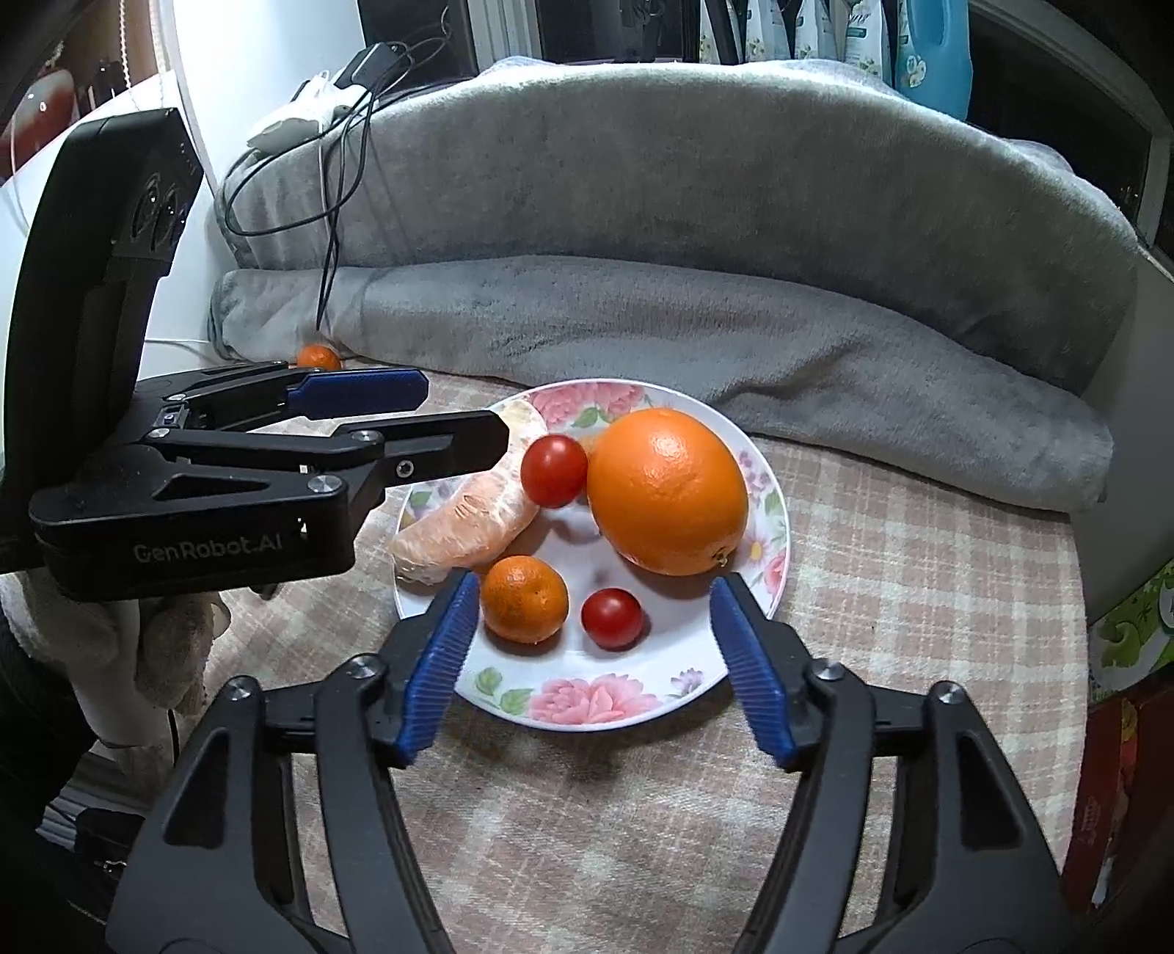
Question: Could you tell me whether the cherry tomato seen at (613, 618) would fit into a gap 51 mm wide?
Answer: yep

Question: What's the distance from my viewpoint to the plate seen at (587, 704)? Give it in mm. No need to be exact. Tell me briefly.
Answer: Roughly 148 mm.

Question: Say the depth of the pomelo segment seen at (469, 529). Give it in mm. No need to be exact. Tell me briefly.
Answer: About 193 mm.

